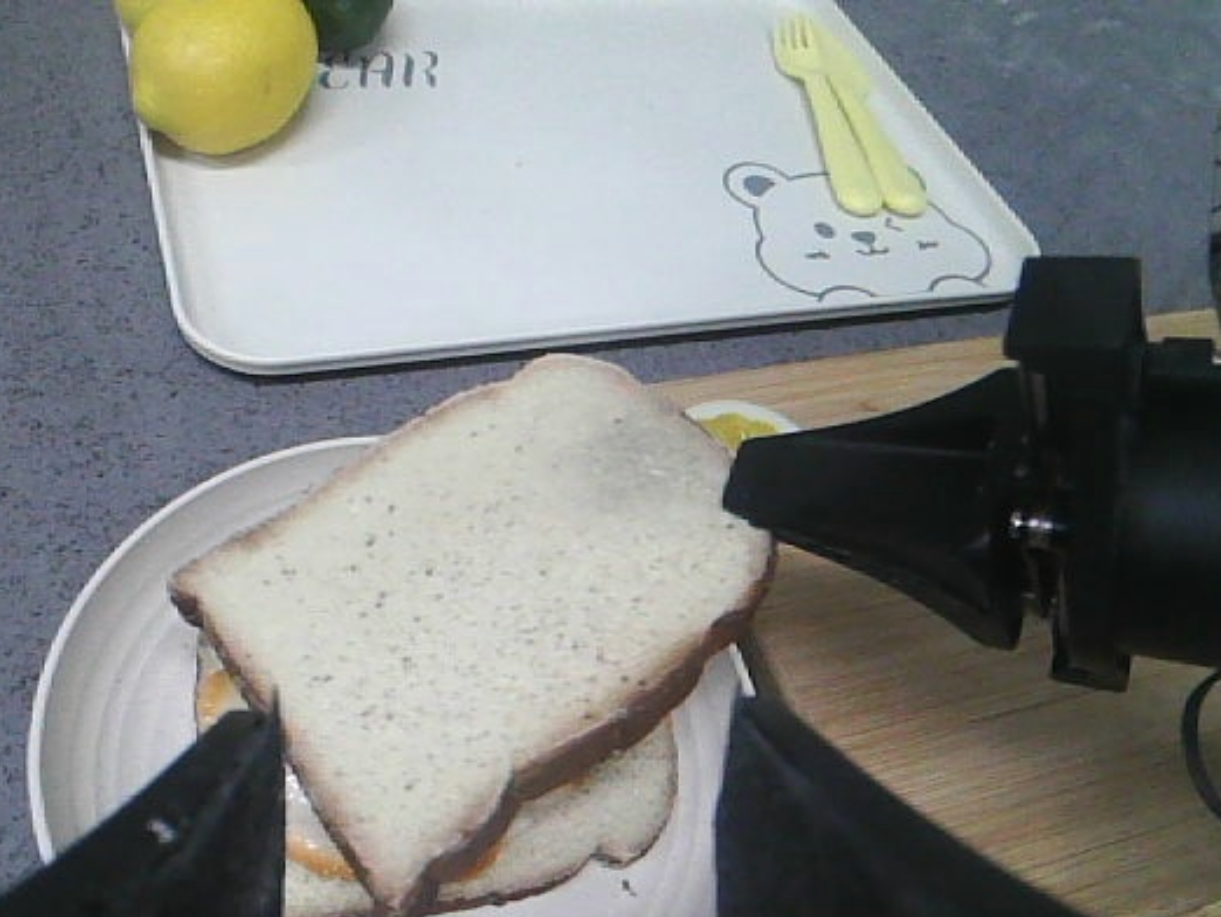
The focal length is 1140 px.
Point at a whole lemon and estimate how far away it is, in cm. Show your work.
Position in the image: (223, 69)
Edges: (132, 77), (312, 77)
Apparent span = 312 - 132 = 180 px
Real span ≈ 7.1 cm
Distance = focal length * real span / apparent span = 1140 * 7.1 / 180 = 45.0 cm
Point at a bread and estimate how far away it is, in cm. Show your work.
Position in the image: (492, 602)
Edges: (391, 435), (600, 757)
Apparent span = sqrt((600 - 391)^2 + (757 - 435)^2) = 384 px
Real span ≈ 10.1 cm
Distance = focal length * real span / apparent span = 1140 * 10.1 / 384 = 30.0 cm
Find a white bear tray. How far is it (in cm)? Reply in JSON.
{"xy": [520, 174], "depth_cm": 50.9}
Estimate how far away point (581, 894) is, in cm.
31.3
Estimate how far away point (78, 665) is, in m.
0.313
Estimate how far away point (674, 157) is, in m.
0.534
